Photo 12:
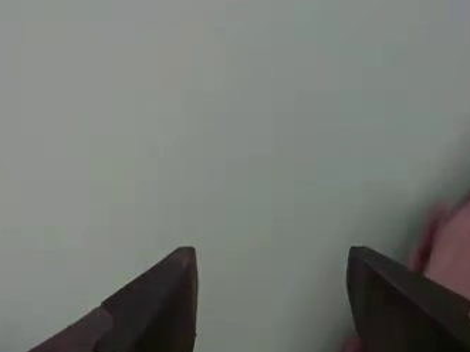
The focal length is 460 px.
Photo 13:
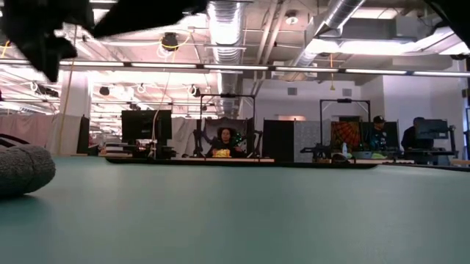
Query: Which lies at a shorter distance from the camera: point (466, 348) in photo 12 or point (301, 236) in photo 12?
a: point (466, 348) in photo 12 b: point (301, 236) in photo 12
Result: a
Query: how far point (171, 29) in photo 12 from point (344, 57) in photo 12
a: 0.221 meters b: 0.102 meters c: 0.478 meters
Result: b
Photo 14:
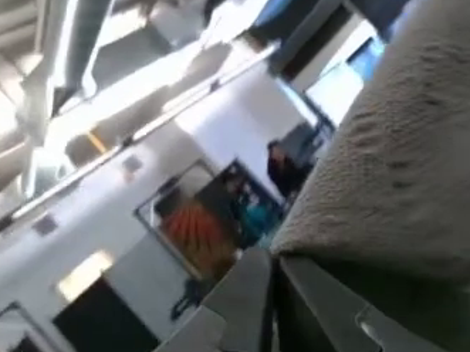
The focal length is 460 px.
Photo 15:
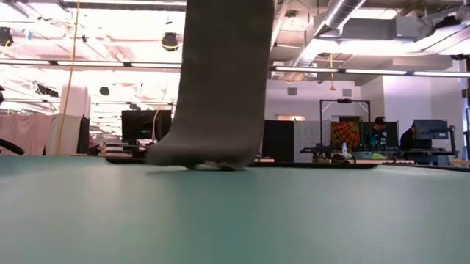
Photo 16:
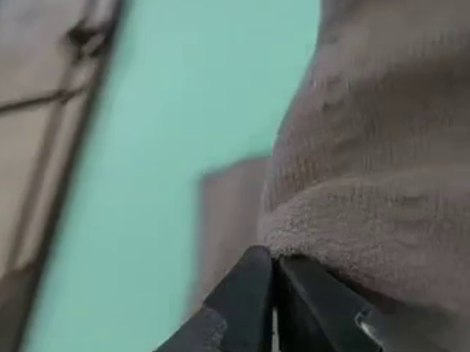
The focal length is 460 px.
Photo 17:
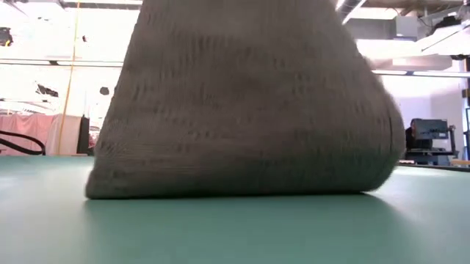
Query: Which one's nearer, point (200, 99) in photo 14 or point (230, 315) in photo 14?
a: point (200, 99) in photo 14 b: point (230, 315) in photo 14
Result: b
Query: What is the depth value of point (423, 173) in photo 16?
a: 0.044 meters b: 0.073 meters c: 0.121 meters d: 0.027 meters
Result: c
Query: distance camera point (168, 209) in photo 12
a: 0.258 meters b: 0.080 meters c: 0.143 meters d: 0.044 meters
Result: a
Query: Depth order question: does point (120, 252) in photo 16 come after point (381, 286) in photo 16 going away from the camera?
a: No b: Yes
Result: b
